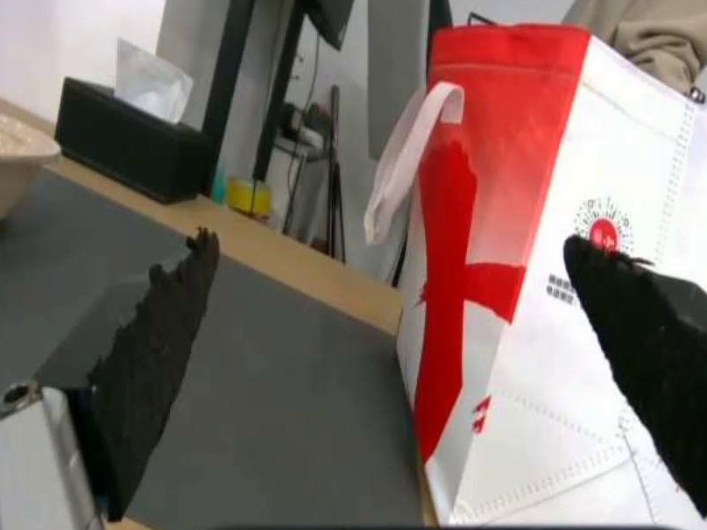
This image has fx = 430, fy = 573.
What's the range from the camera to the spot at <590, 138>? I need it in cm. 28.5 centimeters
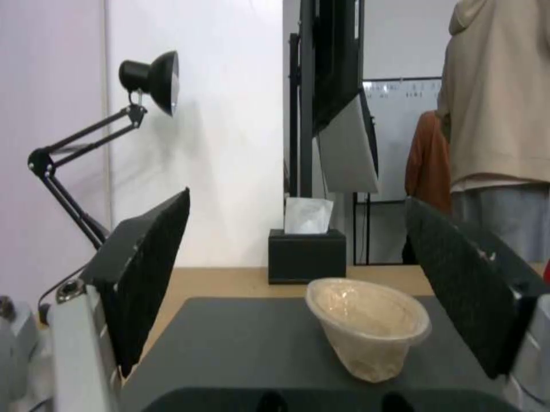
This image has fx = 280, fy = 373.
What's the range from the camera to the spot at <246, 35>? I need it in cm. 84.7 centimeters
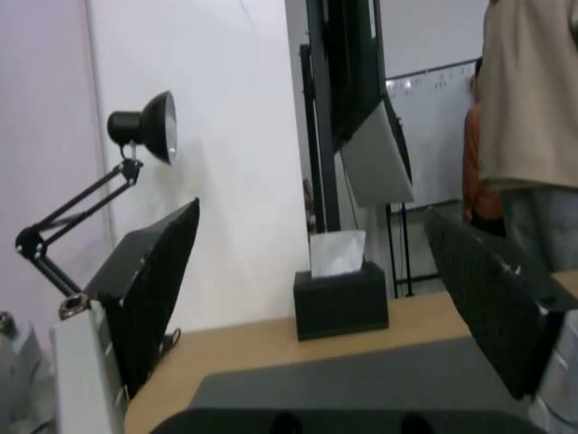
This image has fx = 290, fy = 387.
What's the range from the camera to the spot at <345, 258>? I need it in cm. 68.7 centimeters
